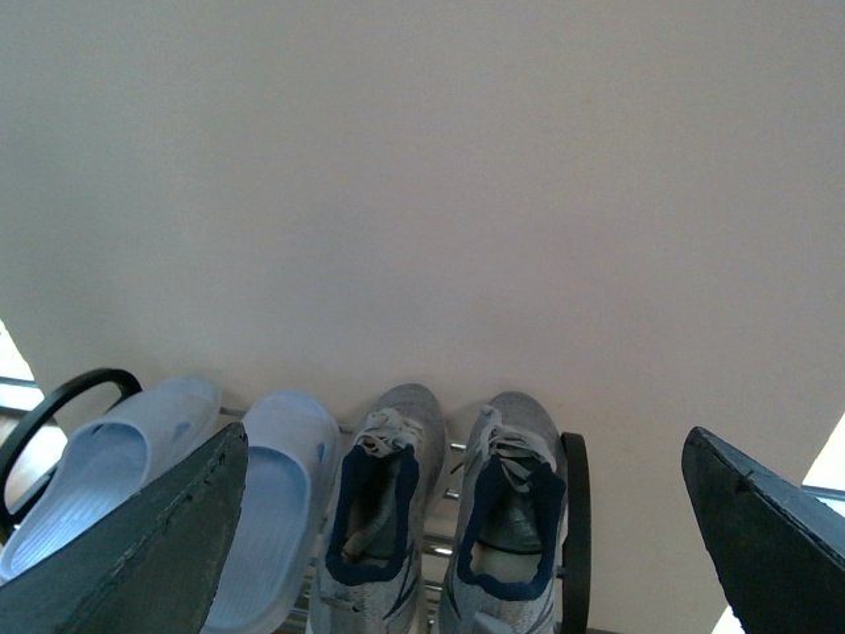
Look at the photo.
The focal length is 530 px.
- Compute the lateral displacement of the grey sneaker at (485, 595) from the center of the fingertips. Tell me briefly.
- 2.7cm right or so.
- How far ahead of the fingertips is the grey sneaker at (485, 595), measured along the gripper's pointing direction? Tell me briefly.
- It's 10.5cm.
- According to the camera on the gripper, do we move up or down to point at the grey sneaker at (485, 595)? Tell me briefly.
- I'd say down.
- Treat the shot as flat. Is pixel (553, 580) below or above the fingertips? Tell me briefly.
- Pixel (553, 580) appears below the fingertips in the shot.
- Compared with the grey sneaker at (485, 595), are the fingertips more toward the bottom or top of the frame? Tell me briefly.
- The fingertips are nearer the top of the frame than the grey sneaker at (485, 595).
